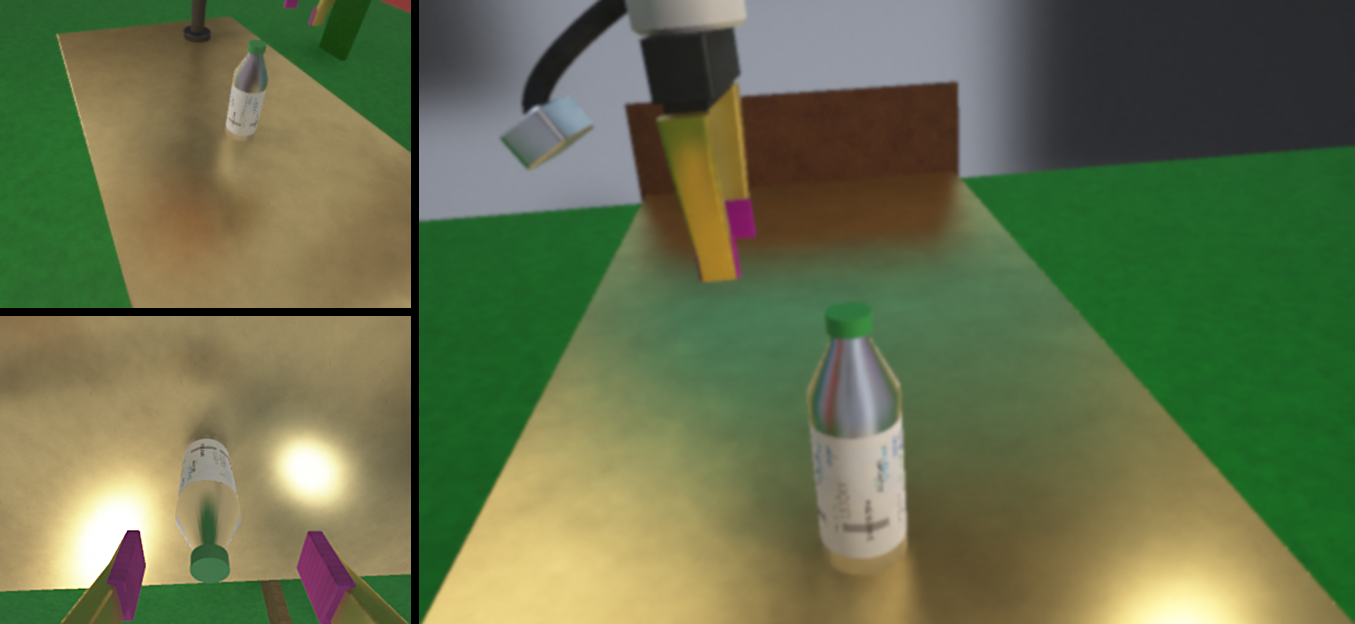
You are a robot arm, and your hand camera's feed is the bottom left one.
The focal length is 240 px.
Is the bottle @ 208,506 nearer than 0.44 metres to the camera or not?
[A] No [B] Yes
[B]
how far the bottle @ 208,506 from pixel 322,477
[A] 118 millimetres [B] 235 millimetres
[B]
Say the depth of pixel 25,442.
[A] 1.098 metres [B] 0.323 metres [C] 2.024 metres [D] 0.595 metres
[B]
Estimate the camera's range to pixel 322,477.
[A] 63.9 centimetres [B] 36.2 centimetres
[B]
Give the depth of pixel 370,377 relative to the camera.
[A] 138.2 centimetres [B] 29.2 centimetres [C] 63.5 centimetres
[B]
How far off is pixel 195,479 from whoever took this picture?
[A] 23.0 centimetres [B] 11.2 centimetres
[A]
